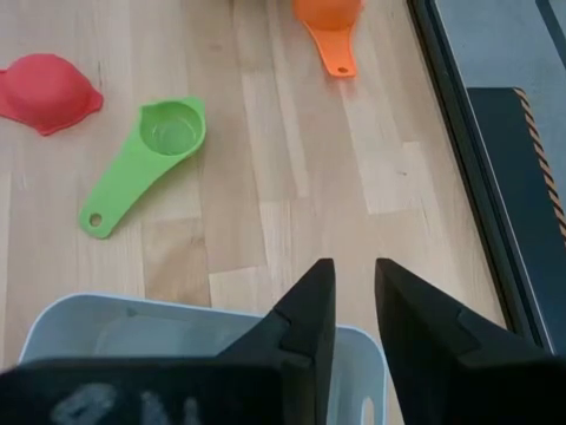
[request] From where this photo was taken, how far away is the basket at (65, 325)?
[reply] about 0.235m
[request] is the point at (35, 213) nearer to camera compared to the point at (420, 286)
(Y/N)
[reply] N
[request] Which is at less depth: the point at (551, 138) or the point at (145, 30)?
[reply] the point at (145, 30)
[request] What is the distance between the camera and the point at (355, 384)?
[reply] about 0.257m
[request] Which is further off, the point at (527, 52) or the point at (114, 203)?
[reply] the point at (527, 52)
